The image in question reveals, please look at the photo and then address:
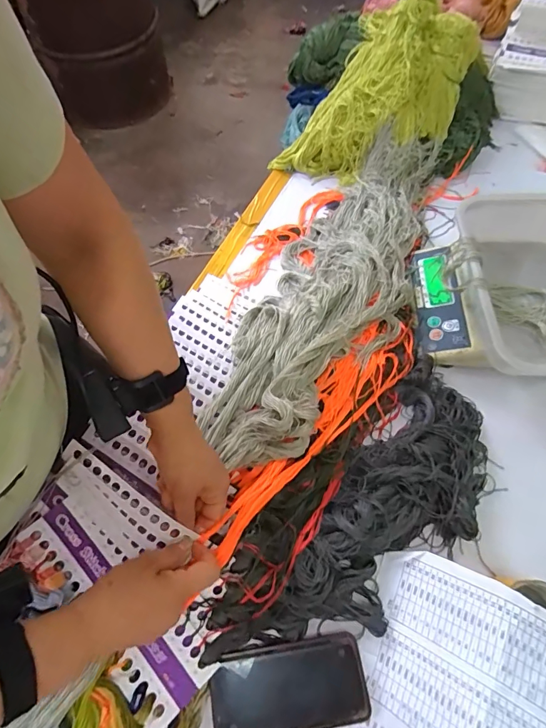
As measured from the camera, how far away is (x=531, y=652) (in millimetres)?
432

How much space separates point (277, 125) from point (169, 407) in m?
1.685

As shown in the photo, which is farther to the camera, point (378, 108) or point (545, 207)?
point (378, 108)

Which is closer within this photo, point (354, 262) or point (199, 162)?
point (354, 262)

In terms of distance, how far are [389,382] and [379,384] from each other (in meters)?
0.017

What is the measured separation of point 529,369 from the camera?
51.0 centimetres

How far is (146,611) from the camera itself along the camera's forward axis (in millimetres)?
364

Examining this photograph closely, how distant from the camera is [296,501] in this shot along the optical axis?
52.6 cm

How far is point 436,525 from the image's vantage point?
550 mm

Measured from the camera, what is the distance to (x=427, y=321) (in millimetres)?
642

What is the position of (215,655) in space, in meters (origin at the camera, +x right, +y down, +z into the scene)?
(-0.063, 0.311, 0.451)

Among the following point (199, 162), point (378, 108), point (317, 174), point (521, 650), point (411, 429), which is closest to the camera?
point (521, 650)

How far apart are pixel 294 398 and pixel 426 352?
21.8 centimetres

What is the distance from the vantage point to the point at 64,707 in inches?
15.06

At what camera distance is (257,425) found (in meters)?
0.531

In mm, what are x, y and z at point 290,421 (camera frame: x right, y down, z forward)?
(21, 71, 521)

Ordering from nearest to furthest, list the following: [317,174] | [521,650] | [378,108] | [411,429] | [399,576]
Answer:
1. [521,650]
2. [399,576]
3. [411,429]
4. [378,108]
5. [317,174]

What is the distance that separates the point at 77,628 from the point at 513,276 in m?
0.709

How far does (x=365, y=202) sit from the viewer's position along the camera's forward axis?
0.725 m

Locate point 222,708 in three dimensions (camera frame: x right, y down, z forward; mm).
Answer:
(-55, 370, 456)

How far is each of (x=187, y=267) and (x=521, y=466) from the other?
119.8 cm

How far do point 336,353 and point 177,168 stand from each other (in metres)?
1.540

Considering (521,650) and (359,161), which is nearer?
(521,650)
